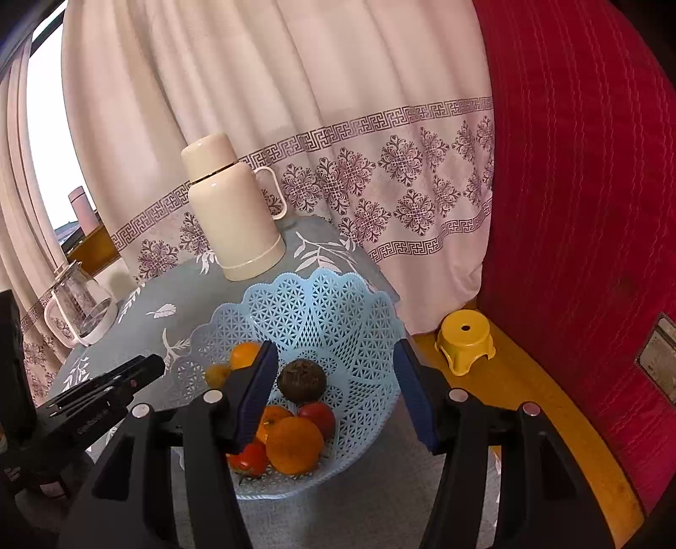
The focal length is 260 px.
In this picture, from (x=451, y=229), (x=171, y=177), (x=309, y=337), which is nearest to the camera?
(x=309, y=337)

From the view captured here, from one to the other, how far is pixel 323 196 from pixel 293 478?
65.5 cm

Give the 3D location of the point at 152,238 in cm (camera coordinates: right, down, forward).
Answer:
(-50.2, -10.9, 57.7)

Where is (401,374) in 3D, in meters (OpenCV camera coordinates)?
(0.029, 0.043, 0.108)

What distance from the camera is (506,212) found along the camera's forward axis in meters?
0.780

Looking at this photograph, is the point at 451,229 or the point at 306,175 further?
the point at 451,229

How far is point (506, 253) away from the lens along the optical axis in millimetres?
827

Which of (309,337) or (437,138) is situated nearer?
(309,337)

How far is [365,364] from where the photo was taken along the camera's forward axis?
205 mm

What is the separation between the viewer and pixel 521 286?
30.92 inches

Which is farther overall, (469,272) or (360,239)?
(469,272)

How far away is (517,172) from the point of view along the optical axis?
673 millimetres

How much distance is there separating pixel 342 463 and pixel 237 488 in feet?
0.231

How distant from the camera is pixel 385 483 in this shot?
0.125 m

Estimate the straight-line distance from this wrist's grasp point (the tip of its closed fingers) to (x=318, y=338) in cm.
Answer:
12.9

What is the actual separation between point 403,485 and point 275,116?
2.308ft

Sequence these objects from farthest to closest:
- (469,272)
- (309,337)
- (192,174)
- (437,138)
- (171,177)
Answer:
(469,272) > (437,138) > (171,177) > (192,174) > (309,337)

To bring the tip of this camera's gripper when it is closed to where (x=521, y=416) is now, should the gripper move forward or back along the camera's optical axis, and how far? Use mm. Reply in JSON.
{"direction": "back", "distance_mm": 69}

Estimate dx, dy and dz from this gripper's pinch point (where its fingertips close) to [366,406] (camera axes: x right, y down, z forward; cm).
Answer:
(2.1, 5.6, 4.2)

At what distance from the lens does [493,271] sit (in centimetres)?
91.4

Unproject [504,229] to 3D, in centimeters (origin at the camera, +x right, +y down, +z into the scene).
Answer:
(63.0, -18.0, 81.3)

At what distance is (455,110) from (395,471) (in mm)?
859

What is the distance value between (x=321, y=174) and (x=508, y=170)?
668 mm

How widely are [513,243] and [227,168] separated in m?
0.924

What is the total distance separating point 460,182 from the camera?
0.727 metres

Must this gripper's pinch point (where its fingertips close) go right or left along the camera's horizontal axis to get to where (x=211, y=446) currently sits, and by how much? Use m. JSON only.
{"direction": "left", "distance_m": 0.035}

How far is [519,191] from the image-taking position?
2.266ft
